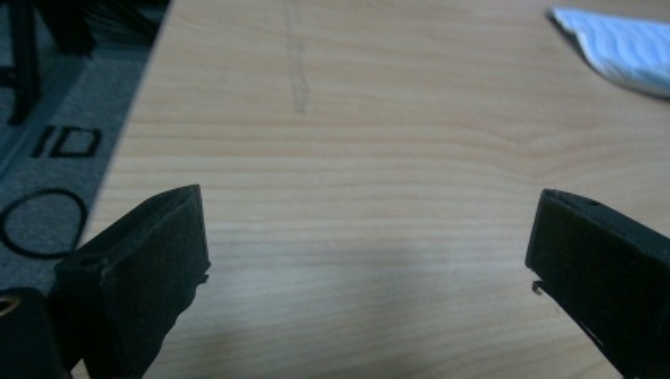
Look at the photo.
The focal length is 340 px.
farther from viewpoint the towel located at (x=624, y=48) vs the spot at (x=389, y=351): towel located at (x=624, y=48)
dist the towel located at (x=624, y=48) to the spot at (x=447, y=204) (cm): 26.5
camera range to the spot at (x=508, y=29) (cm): 27.9
